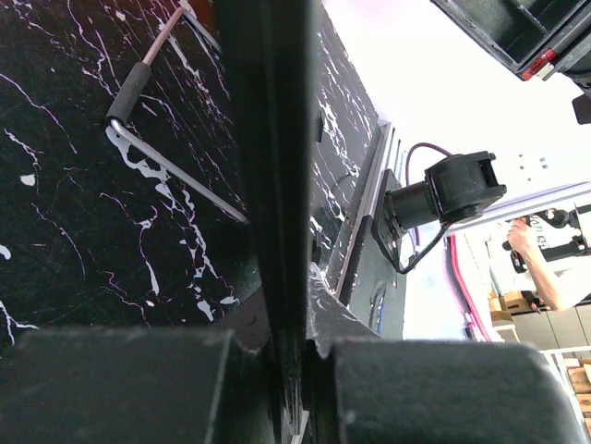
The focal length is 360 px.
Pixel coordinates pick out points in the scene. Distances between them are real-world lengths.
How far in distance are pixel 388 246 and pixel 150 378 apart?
479 mm

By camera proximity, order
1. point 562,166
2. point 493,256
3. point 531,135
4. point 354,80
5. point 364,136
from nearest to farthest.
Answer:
point 562,166
point 364,136
point 354,80
point 531,135
point 493,256

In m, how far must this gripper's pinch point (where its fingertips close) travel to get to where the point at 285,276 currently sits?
0.091

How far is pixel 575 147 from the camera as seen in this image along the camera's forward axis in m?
0.469

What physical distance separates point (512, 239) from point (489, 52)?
1.275m

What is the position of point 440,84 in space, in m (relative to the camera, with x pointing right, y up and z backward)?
(0.288, 0.282, -0.718)

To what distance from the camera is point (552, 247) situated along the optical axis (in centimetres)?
130.0

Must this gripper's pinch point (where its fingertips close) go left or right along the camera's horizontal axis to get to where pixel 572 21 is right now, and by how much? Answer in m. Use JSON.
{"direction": "right", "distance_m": 0.163}

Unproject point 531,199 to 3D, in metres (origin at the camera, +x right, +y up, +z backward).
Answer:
(0.483, 0.054, -0.733)

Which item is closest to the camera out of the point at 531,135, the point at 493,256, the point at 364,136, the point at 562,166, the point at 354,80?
the point at 562,166

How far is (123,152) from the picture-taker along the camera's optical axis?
20.0 centimetres

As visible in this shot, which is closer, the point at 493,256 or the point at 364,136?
the point at 364,136

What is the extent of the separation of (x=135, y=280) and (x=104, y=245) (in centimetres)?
2.3

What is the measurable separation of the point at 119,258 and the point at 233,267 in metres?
0.081

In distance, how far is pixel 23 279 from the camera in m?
0.143

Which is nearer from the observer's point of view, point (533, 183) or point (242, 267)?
point (242, 267)

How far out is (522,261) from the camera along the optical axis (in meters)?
1.374

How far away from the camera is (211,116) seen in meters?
0.276

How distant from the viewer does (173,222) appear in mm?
215

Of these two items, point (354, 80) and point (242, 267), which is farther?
point (354, 80)

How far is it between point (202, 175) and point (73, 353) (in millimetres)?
225

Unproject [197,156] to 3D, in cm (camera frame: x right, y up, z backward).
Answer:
(-6.9, 4.7, -24.9)

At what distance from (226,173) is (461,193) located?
0.334 meters

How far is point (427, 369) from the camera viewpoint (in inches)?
1.28

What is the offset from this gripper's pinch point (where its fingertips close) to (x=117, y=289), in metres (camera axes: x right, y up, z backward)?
(-0.085, -0.012, -0.025)

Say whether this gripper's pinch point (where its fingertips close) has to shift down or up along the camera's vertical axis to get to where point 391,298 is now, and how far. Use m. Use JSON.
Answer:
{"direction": "down", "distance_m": 0.074}

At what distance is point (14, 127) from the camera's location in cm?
15.8
